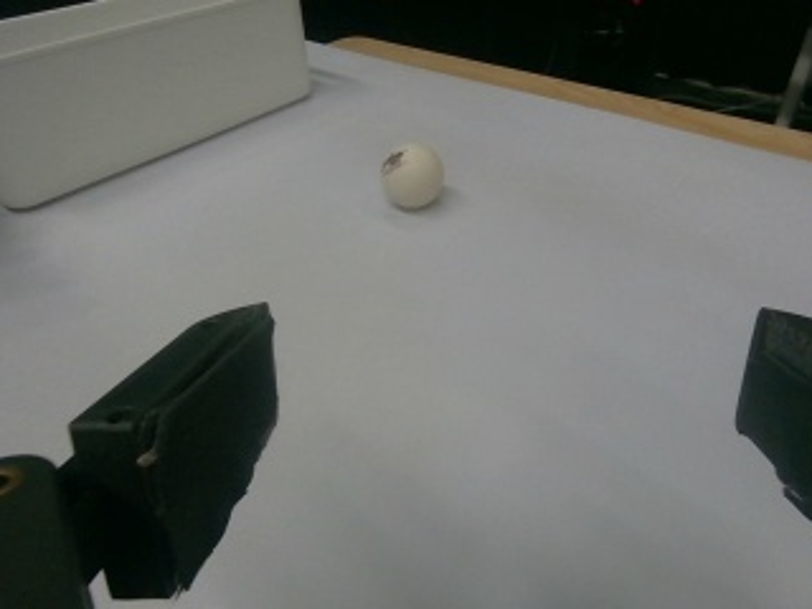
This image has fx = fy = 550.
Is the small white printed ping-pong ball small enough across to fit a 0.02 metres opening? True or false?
False.

